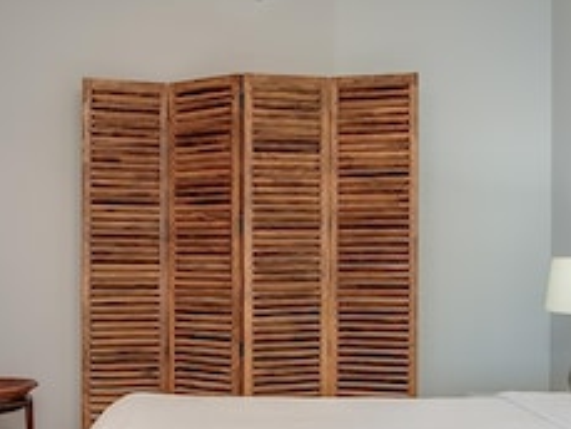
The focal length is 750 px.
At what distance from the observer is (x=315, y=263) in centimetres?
356

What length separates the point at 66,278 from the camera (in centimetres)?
384

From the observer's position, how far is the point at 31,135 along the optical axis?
12.8ft

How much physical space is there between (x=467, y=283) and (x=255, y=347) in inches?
48.1

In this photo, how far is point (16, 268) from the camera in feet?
12.6

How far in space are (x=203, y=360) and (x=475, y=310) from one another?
1.46 meters

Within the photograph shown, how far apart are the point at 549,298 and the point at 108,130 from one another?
217 cm

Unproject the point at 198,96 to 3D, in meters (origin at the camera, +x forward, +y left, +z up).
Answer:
(3.65, 0.43, 0.56)

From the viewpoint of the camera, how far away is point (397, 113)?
3.60 m

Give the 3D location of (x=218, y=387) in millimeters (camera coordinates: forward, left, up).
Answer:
(3494, 324, -830)

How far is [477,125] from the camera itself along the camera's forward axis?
4.01 metres

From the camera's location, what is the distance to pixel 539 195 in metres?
3.99

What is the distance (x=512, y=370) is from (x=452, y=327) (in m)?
0.39

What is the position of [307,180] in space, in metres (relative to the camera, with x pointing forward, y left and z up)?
(3.57, -0.10, 0.15)

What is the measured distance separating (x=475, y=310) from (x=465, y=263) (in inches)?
10.0

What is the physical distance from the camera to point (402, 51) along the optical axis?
401 centimetres

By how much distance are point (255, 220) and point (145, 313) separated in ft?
2.38

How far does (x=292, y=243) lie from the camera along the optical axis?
3540mm
